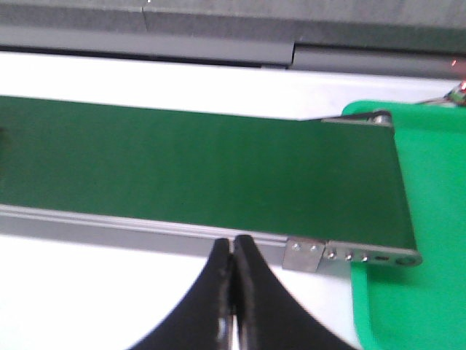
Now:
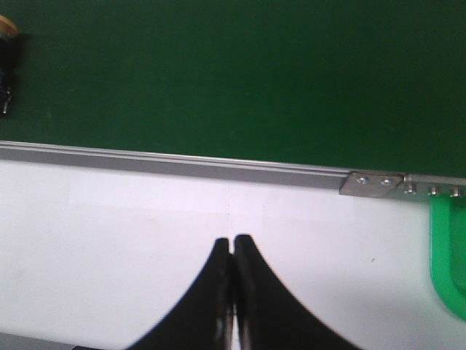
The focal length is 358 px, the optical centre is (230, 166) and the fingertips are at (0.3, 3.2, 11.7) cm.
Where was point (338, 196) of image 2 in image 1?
[283, 271]
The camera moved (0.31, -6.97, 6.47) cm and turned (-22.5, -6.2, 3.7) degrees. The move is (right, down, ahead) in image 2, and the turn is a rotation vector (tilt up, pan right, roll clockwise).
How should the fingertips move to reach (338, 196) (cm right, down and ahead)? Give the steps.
In image 1: (283, 271)
Lens distortion: small
Corrected for the turn = (283, 271) rotated by (22.5, 6.2, -3.7) degrees = (323, 123)
Parallax in y = 123 - 196 = -73 px
Pixels from centre = 123 - 166 = -43 px
Depth = (focal length * move down - pixels from centre * move ahead) / parallax = (358 * (-6.97) - (-43) * 6.47) / (-73) = (-2495.26 - (-278.21)) / (-73) = -2217.05 / (-73) = 30.4 cm
Right of the camera = (x - centre x) * depth / focal length = (338 - 230) * 30.4 / 358 = 9.2 cm
Down from the camera = (y - centre y) * depth / focal length = (196 - 166) * 30.4 / 358 = 2.5 cm
Offset = (right, down, depth) - fingertips = (9.2, 2.5, 30.4) - (0.3, 3.2, 11.7) = (8.9, -0.7, 18.7) cm
Is that point where the fingertips would close? no
